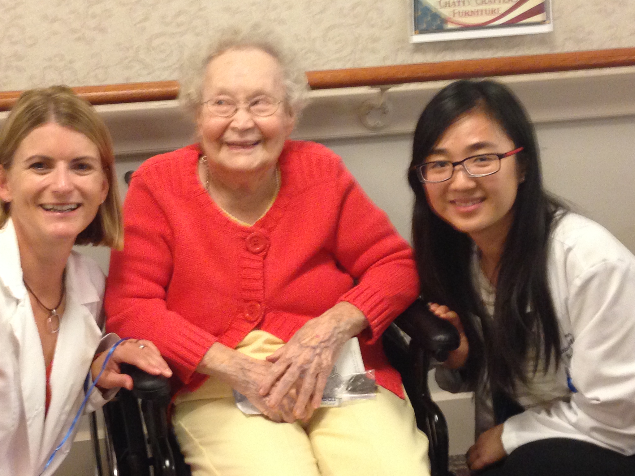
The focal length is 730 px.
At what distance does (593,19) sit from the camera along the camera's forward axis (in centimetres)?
202

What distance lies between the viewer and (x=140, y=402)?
1.38 meters

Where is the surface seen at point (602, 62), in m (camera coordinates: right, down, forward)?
(0.70, -0.43, 1.90)

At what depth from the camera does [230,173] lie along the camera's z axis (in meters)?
1.53

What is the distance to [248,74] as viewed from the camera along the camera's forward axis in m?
1.51

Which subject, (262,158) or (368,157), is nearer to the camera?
(262,158)

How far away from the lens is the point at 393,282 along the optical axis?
157cm

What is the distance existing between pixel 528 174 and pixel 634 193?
0.93 meters

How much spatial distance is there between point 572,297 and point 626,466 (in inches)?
13.0

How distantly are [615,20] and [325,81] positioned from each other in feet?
2.68

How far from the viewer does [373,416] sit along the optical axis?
1440 mm

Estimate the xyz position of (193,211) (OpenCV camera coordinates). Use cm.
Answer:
(-26, -6, 154)

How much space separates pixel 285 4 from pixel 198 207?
0.61m

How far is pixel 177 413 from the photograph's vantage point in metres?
1.48

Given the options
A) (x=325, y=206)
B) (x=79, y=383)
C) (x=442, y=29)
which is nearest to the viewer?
(x=79, y=383)

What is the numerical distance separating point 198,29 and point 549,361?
1100 millimetres

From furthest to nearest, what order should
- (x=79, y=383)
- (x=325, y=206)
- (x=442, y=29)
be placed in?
(x=442, y=29) → (x=325, y=206) → (x=79, y=383)

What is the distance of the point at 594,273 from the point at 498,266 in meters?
0.19

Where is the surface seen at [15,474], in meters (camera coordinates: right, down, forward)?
(-0.54, 0.43, 1.26)

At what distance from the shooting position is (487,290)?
5.15ft

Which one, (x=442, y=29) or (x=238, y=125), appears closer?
(x=238, y=125)

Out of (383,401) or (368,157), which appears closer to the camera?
(383,401)

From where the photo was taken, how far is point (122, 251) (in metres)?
1.49
